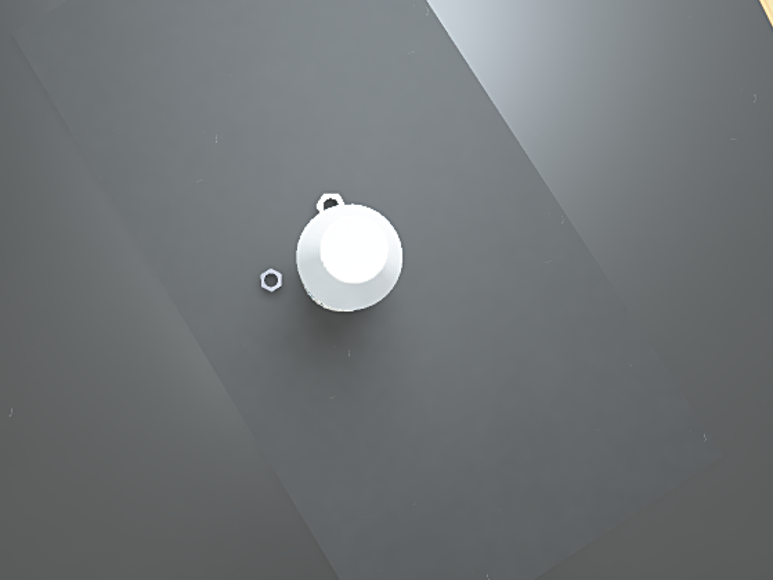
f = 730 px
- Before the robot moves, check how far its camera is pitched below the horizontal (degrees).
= 84
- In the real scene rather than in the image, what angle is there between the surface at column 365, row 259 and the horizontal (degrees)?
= 0
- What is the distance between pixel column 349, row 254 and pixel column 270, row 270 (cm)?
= 14.4
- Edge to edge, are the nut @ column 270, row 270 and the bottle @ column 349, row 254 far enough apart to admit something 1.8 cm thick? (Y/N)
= N
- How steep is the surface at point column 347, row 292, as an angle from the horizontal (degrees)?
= 64
